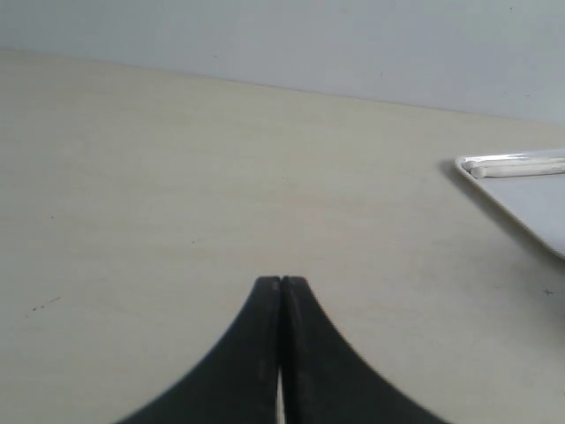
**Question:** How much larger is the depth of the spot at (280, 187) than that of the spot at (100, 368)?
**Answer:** 7.3 inches

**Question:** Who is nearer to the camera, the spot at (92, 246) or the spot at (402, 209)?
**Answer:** the spot at (92, 246)

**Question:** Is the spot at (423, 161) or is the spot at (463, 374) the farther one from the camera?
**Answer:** the spot at (423, 161)

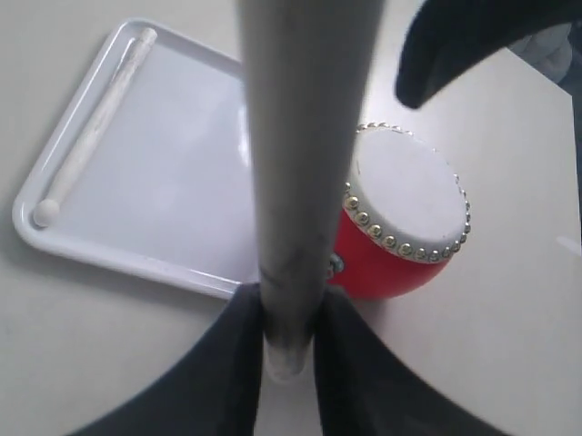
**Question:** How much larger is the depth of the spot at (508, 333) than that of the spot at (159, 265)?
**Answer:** 4.8 inches

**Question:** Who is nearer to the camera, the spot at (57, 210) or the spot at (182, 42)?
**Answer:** the spot at (57, 210)

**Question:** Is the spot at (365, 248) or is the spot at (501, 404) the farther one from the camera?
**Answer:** the spot at (501, 404)

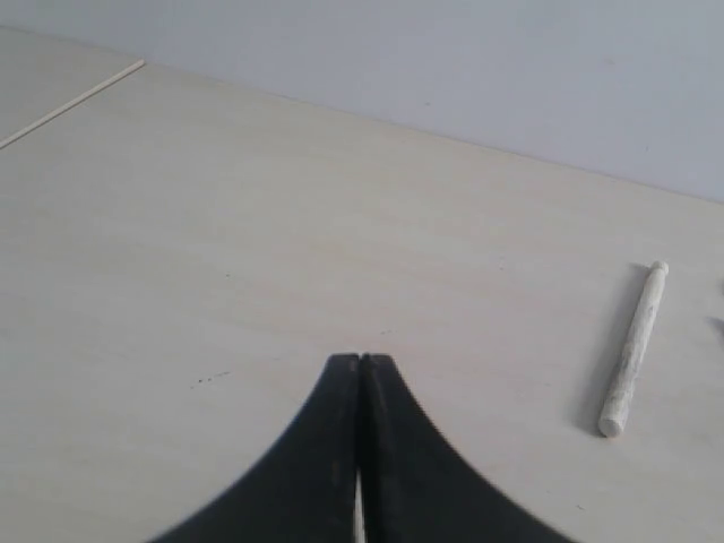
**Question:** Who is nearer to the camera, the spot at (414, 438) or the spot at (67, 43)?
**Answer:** the spot at (414, 438)

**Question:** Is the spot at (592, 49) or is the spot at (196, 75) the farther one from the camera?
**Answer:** the spot at (196, 75)

